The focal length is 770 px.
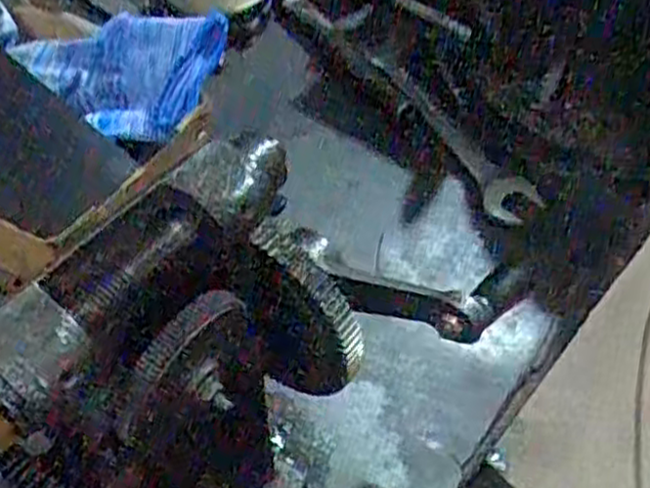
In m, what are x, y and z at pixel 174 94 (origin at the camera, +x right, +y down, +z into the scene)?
(-0.079, -0.078, 0.399)

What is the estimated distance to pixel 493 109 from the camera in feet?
1.251

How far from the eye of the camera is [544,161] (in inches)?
16.80

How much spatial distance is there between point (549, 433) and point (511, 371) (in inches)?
28.14

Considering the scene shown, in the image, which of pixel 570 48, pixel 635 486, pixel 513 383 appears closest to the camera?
pixel 570 48

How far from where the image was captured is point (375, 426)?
35.7 cm

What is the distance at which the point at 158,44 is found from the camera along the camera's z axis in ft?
1.320

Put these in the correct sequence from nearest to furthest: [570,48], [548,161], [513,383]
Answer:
[570,48]
[513,383]
[548,161]

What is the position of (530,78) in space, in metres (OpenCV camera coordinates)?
(0.087, -0.070, 0.335)

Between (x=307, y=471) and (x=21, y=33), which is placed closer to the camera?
(x=307, y=471)

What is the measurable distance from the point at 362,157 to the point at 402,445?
0.169m

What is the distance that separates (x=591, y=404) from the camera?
101.5 centimetres

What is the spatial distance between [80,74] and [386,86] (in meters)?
0.212

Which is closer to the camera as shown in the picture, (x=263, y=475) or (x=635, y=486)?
(x=263, y=475)

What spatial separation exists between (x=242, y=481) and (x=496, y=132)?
0.699ft

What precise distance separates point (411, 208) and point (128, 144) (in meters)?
0.159

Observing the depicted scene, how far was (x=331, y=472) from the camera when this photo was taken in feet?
1.113

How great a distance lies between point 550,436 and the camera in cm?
105.1

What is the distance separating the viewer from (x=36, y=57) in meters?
0.431

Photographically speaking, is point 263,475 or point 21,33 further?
point 21,33

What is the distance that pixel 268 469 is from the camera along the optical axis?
0.329 m

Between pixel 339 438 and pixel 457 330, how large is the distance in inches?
4.42

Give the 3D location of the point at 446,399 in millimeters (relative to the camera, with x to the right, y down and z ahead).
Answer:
(58, 74, 374)
